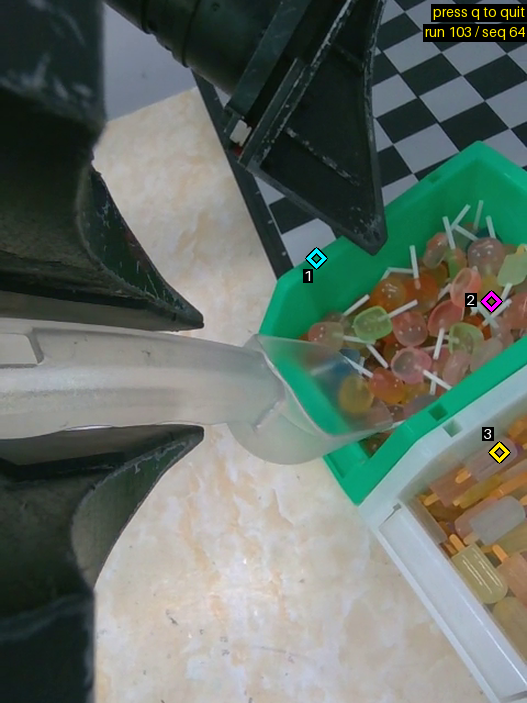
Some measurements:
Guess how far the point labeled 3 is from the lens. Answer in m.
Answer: 0.246 m.
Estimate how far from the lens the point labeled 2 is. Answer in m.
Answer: 0.273 m.
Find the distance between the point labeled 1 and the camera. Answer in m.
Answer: 0.279 m.
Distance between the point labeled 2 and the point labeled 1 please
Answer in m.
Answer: 0.102 m.
